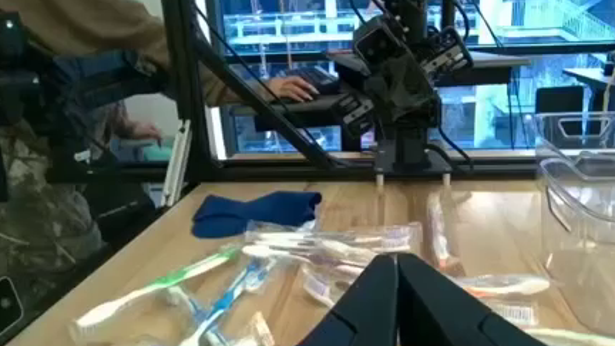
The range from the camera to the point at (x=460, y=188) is 70 cm.
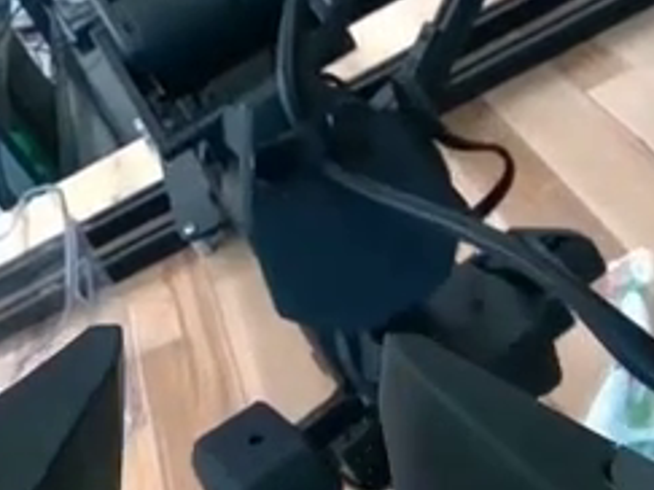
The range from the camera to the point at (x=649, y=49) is 62 cm.
